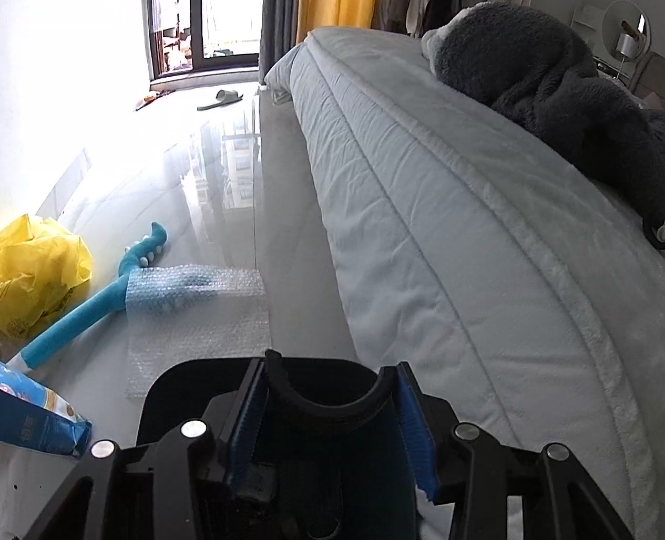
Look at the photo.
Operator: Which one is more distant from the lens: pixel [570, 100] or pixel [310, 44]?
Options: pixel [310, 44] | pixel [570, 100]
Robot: pixel [310, 44]
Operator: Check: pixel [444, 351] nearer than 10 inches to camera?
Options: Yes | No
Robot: Yes
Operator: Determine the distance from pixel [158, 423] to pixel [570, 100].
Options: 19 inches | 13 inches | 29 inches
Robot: 19 inches
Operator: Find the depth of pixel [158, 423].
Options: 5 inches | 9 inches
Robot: 9 inches
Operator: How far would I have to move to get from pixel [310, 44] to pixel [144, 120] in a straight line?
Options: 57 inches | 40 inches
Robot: 40 inches
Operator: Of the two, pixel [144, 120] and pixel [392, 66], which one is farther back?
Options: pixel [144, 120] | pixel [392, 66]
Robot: pixel [144, 120]
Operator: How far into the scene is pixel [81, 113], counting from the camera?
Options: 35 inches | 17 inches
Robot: 35 inches
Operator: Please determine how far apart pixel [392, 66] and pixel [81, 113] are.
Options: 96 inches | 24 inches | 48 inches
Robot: 48 inches
